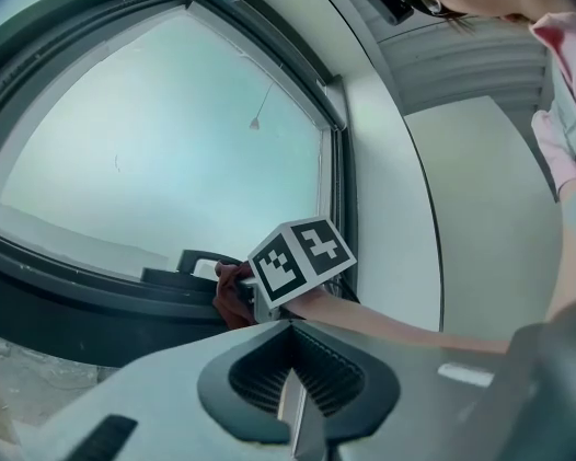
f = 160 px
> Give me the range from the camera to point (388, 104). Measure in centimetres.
About 67.7 cm from the camera.
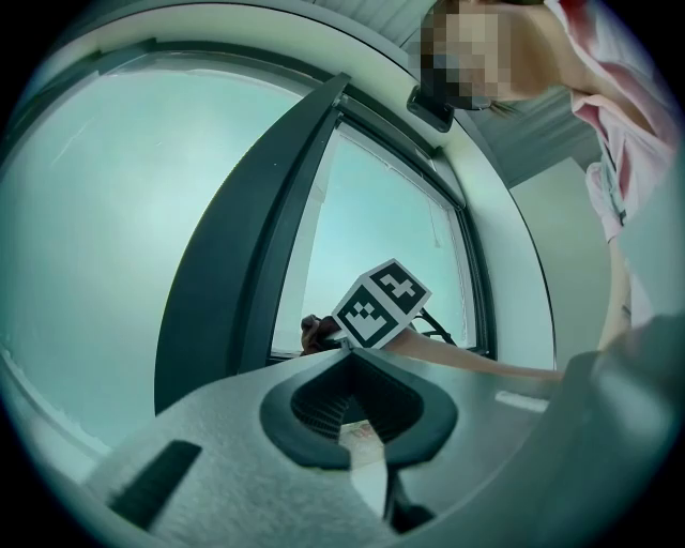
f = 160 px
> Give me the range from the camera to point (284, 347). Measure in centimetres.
About 25.8 cm from the camera.
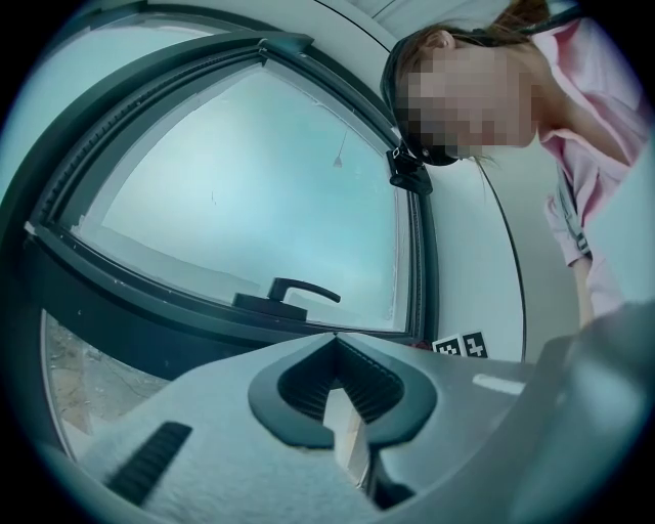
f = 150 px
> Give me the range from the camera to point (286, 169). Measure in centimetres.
About 31.8 cm from the camera.
